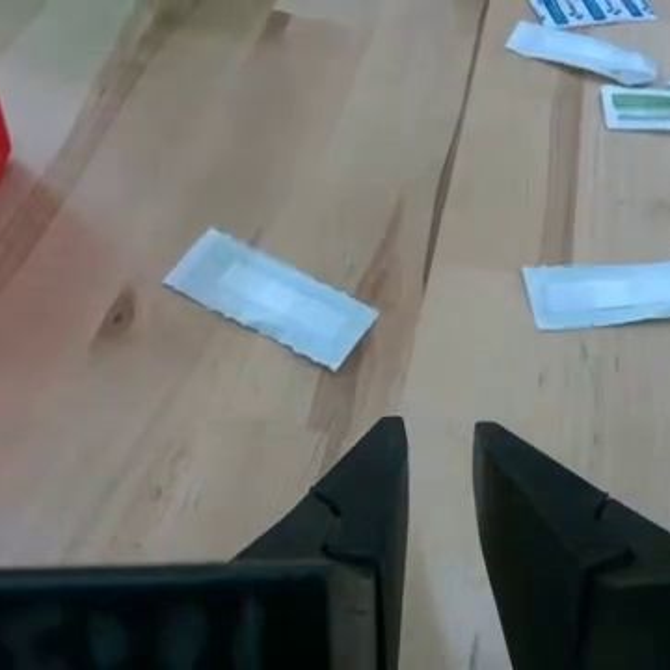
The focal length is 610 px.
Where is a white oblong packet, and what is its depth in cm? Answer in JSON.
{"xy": [561, 47], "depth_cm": 24.5}
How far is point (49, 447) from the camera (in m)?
0.150
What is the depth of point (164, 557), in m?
0.139
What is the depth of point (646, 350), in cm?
17.5
